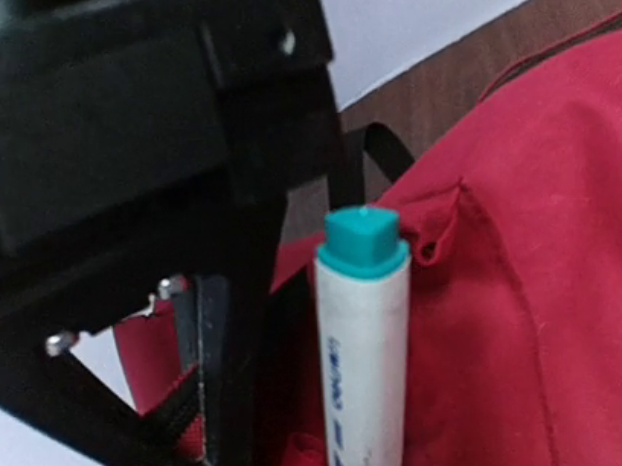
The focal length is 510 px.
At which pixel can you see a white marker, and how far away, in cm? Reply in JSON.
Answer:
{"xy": [363, 372], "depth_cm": 7.7}

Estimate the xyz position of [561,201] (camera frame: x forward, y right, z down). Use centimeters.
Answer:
(13.4, 7.1, -0.9)

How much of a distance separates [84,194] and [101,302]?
3.4cm

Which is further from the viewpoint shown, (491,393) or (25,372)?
(491,393)

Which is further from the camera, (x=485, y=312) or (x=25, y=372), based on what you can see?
(x=485, y=312)

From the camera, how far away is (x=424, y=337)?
15.9cm

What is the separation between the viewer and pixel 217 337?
98 mm

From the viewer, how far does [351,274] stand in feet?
0.236

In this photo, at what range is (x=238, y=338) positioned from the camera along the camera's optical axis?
98mm

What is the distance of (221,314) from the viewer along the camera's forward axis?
0.311ft

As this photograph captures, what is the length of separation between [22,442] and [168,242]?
51.5 cm

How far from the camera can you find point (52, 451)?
0.468 meters

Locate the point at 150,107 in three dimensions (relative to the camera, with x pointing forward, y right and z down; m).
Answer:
(0.049, -0.016, -0.013)

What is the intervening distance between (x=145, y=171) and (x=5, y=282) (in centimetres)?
3.3

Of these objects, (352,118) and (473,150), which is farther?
(352,118)

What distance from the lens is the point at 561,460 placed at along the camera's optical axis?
0.397 feet

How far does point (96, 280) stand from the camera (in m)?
0.073

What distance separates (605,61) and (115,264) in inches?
5.47
